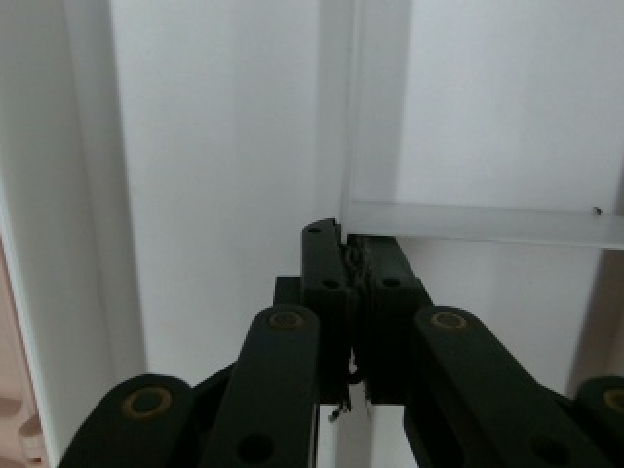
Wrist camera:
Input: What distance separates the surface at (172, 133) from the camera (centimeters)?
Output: It's 11.7 cm away.
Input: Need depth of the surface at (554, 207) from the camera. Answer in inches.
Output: It's roughly 4.2 in from the lens.
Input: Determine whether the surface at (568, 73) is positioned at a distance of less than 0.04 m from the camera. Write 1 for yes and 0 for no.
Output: 0
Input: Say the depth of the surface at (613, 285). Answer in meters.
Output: Estimated at 0.108 m.
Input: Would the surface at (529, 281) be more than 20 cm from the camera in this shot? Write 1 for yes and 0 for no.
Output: 0
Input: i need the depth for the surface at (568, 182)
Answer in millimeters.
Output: Close to 104 mm.
